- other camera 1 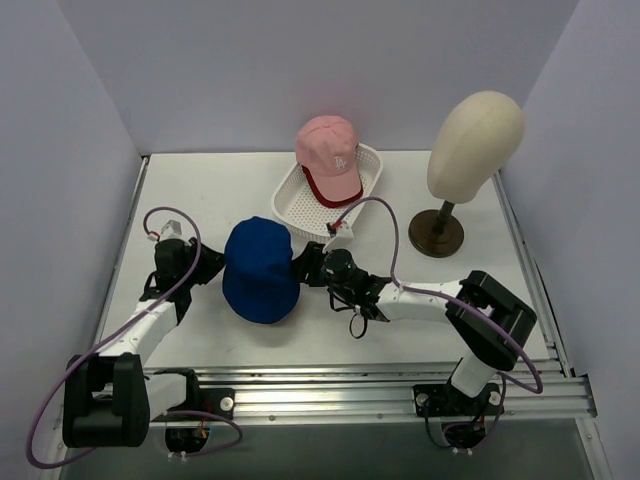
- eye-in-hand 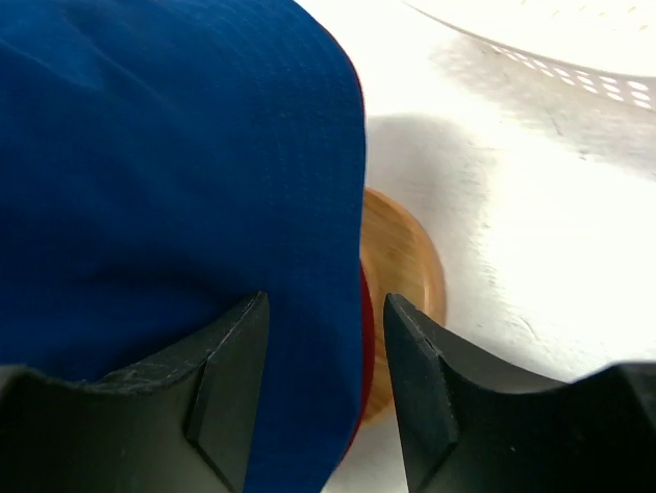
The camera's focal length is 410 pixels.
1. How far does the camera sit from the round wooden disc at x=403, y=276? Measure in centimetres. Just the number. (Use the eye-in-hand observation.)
22.2
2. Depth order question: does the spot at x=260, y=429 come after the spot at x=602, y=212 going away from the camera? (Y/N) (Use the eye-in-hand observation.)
N
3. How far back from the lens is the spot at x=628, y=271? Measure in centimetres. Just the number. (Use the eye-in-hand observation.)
17.9
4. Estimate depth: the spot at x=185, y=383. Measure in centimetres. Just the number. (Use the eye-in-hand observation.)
7.0
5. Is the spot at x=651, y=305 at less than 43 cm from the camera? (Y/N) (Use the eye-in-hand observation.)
Y
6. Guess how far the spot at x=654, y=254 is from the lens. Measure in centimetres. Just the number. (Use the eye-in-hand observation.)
17.4
